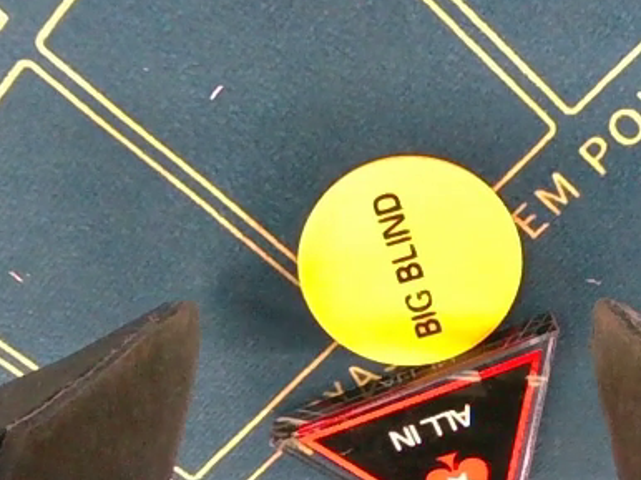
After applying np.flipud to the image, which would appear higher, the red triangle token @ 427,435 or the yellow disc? the red triangle token
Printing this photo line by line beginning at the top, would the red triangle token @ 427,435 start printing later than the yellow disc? yes
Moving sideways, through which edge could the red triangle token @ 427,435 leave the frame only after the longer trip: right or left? left
